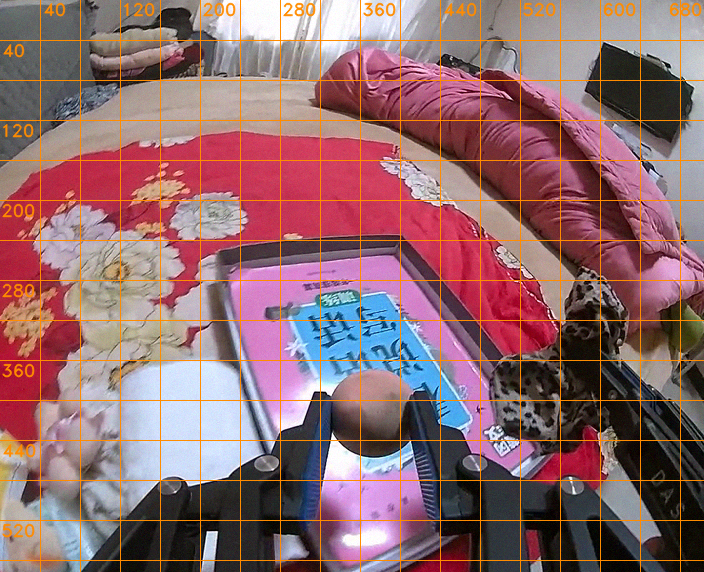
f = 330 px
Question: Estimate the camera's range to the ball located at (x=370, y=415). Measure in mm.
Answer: I'd estimate 111 mm.

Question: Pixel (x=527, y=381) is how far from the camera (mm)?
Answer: About 141 mm.

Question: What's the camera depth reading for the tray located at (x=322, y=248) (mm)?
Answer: It's about 365 mm away.

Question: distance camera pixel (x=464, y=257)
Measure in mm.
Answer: I'd estimate 452 mm.

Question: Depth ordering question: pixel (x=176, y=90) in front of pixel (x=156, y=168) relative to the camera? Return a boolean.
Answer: False

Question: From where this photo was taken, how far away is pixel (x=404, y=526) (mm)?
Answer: The camera is 178 mm from pixel (x=404, y=526).

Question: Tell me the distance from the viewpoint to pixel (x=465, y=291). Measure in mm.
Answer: It's 385 mm away.

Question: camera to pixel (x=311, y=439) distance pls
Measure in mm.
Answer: Pixel (x=311, y=439) sits about 86 mm away.

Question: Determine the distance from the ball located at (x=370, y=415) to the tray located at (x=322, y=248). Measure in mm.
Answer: My estimate is 272 mm.

